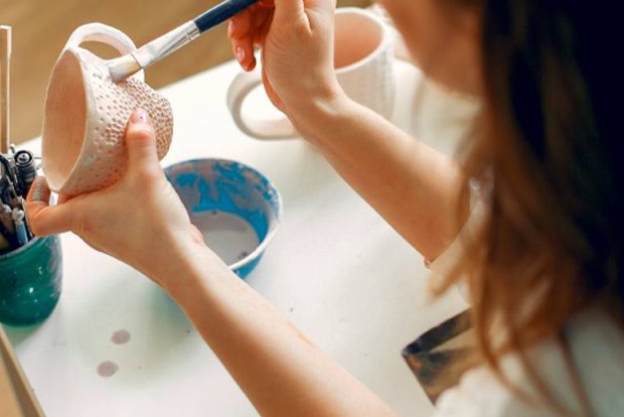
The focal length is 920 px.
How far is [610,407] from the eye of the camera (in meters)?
0.45

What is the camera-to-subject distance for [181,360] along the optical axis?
2.25 feet

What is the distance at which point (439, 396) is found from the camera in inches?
25.7

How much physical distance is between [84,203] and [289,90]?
20 centimetres

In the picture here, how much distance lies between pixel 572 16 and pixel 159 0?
1.45 metres

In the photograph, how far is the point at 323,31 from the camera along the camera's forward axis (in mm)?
700

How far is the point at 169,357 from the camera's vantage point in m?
0.69

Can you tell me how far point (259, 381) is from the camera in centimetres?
58

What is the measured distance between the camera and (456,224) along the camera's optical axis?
59 cm

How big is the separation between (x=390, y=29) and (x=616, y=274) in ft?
1.31

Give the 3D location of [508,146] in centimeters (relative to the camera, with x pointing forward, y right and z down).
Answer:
(44, 9, -3)

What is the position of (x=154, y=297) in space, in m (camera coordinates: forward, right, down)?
(0.73, -0.12, 0.07)

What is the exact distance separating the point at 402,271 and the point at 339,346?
0.09 m

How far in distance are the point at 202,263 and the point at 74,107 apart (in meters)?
0.14

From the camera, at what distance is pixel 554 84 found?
406 mm

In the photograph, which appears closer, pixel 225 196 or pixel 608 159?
pixel 608 159

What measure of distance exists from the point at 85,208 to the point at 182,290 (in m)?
0.08

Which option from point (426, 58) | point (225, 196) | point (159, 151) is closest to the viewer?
point (426, 58)

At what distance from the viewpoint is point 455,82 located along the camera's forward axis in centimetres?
48

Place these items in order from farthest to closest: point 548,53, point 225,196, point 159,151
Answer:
point 225,196, point 159,151, point 548,53

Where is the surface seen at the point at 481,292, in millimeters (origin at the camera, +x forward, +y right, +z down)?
(494, 92, 45)

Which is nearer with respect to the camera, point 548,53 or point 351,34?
point 548,53

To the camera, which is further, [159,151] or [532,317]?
[159,151]
